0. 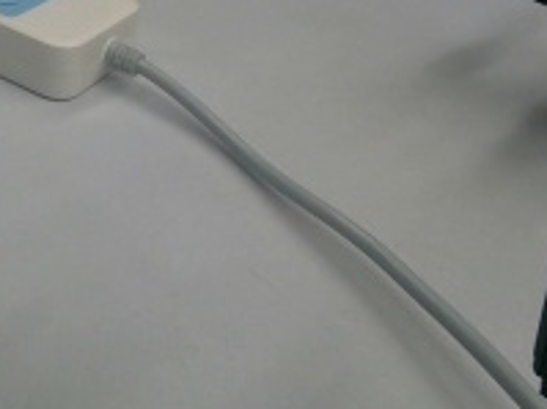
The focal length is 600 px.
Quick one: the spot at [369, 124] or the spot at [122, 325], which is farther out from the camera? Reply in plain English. That's the spot at [369, 124].
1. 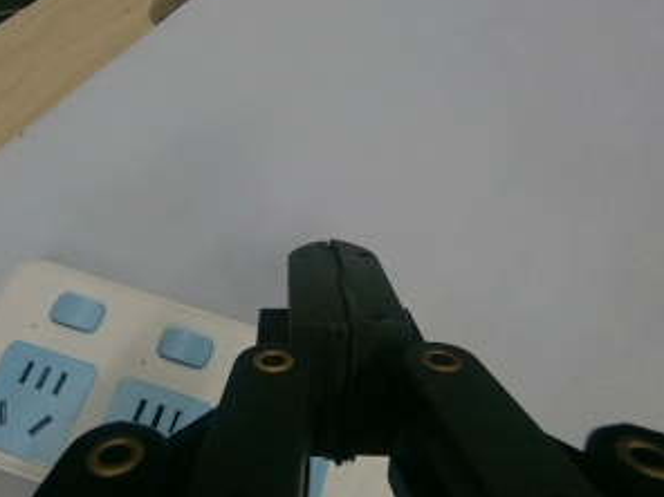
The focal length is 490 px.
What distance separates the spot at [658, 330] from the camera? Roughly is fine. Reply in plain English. Close to 24 cm.
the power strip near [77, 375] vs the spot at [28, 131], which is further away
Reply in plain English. Probably the spot at [28, 131].
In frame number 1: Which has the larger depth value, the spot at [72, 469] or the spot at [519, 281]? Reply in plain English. The spot at [519, 281] sits farther back.
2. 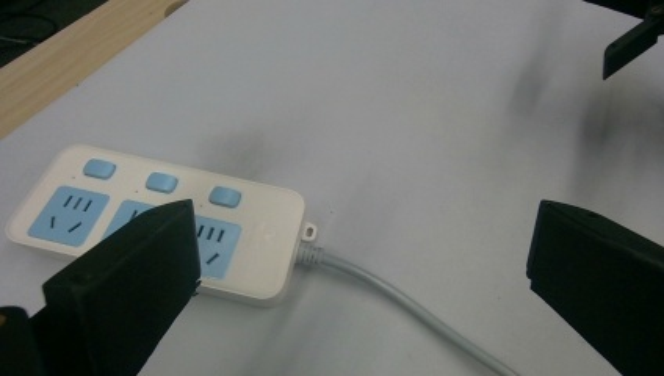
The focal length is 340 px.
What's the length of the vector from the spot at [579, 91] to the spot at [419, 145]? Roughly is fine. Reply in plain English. The distance is about 18 cm.
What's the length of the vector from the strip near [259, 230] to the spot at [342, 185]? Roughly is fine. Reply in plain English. Straight line: 8 cm.
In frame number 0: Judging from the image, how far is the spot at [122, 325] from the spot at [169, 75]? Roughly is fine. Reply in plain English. Roughly 14 cm in a straight line.
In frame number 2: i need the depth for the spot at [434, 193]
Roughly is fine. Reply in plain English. Depth: 26 cm.
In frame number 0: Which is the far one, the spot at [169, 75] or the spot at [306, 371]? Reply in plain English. Farther: the spot at [169, 75]
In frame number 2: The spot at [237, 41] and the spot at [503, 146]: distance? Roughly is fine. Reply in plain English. Straight line: 26 cm.
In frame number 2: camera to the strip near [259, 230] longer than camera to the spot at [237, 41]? no
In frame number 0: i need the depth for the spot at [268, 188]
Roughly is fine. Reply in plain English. About 27 cm.
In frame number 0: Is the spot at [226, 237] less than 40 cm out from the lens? yes
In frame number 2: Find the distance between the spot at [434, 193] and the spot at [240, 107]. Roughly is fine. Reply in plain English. About 17 cm.
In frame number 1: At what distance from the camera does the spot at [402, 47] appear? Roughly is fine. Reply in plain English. Somewhere near 30 cm.
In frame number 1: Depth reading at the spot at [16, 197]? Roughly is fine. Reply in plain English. Around 22 cm.
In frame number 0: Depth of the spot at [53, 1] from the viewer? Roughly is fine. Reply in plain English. Close to 28 cm.
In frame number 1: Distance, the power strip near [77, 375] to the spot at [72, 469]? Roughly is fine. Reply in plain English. Looks like 12 cm.
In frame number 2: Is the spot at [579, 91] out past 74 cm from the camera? no
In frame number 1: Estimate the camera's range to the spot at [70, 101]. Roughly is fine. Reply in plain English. It's about 25 cm away.
